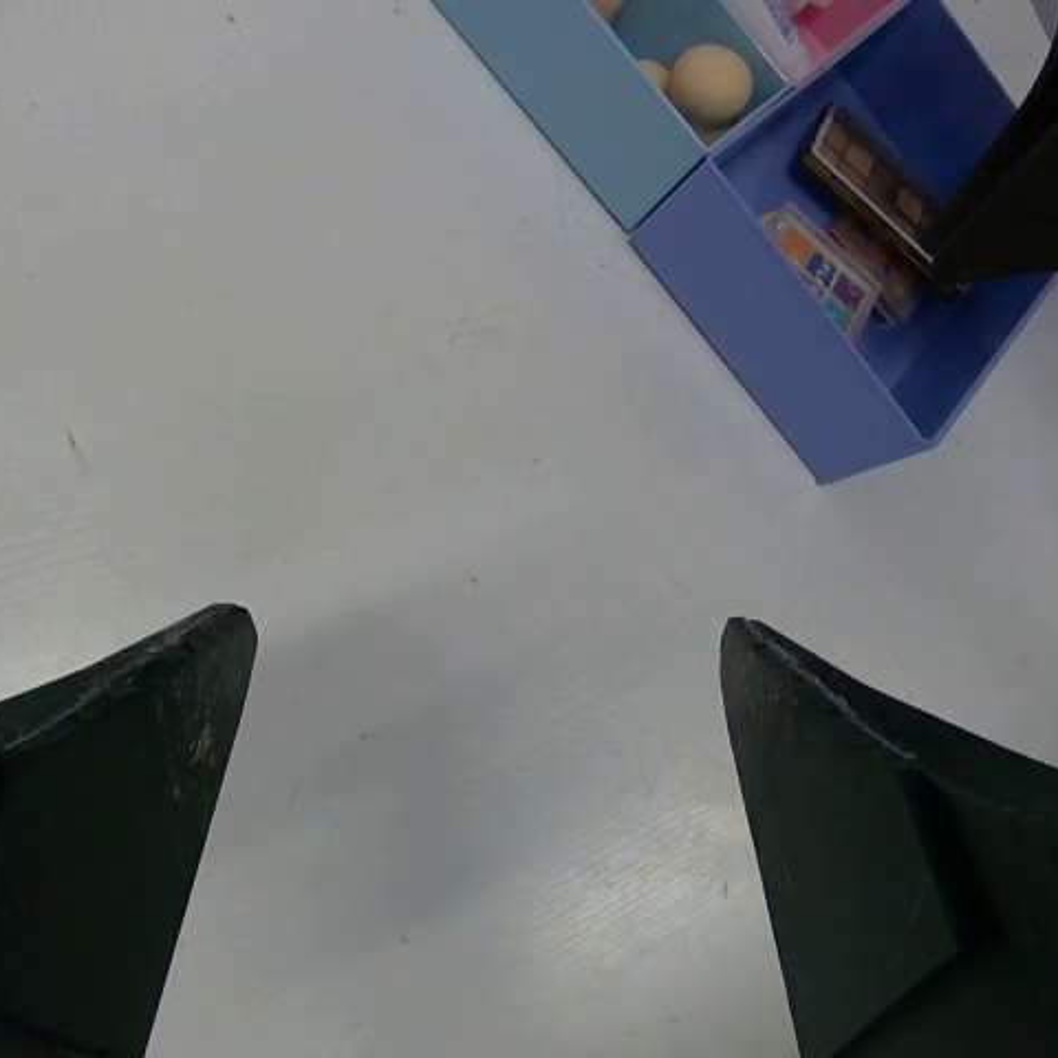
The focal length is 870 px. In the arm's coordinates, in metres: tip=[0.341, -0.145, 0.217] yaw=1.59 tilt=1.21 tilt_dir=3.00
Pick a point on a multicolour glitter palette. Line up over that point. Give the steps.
Multicolour glitter palette: at (840, 285)
Spot straight below the gripper: (288, 720)
Offset right in the image ≈ 0.259 m
Offset up in the image ≈ 0.233 m
Image right, in the arm's axes = (cos(yaw), sin(yaw)) = (cos(1.59), sin(1.59)) = (-0.019, 1.000)
Image up, in the arm's axes = (-sin(yaw), cos(yaw)) = (-1.000, -0.019)
Move = offset right × image right + offset up × image up = 0.259 × (-0.019, 1.000) + 0.233 × (-1.000, -0.019) = (-0.238, 0.255) m
Target = tip + move = (0.341, -0.145) + (-0.238, 0.255) = (0.103, 0.110) m
Length of the move = √((-0.238)² + 0.255²) = 0.349 m
Lined up before moving (within 0.02 m)? 0.349 ≥ 0.02, so no
